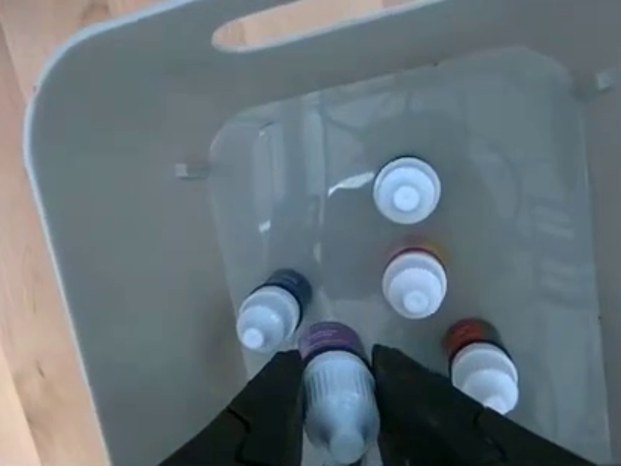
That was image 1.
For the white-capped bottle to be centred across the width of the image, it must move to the left.
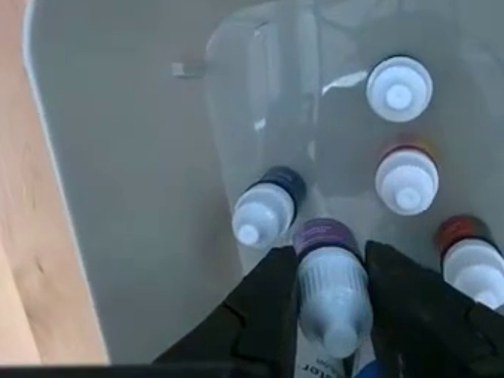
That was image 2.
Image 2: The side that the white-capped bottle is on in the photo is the right.
